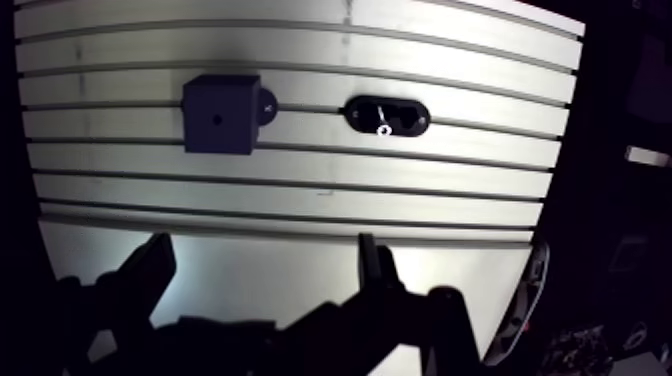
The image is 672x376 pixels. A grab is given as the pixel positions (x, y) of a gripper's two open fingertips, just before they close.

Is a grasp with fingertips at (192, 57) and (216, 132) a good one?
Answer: No

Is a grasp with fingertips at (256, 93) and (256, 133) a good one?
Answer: No

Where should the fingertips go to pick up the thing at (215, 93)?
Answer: [[234, 72], [257, 148]]

